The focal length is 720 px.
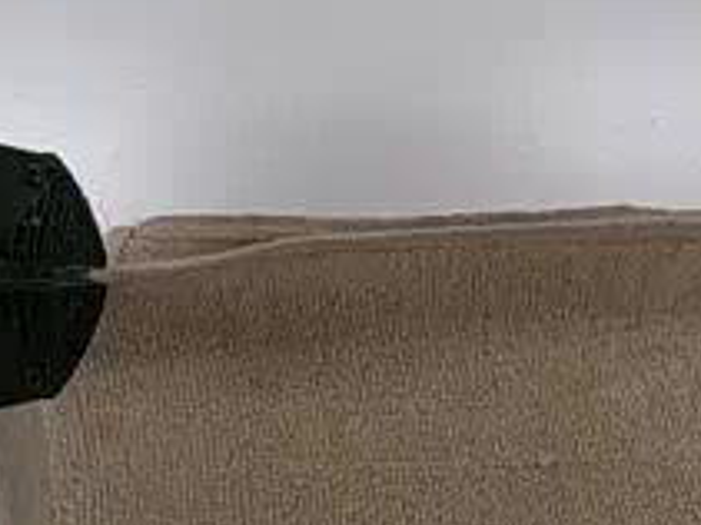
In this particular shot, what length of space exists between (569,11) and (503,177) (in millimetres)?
101

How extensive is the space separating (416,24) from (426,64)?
0.024 meters

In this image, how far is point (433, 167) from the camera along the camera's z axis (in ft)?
0.944

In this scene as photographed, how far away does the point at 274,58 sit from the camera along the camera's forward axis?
1.022 ft

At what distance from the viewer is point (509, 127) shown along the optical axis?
299mm

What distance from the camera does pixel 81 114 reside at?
0.295 metres

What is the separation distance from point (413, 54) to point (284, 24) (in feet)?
0.194

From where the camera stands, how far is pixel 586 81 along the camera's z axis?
31.4 centimetres

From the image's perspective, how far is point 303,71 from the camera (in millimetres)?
309

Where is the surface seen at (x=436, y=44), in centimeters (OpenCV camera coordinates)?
(3.8, -9.6, 31.8)

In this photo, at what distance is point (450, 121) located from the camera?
0.299m

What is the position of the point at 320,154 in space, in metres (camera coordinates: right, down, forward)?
(-0.012, -0.043, 0.289)

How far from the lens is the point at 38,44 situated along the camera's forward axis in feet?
1.024

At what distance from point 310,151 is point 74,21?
0.415 ft

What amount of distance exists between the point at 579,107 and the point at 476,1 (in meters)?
0.071

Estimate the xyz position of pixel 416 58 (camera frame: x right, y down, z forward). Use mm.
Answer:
(29, -89, 314)

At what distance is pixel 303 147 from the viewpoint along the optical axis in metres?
0.290
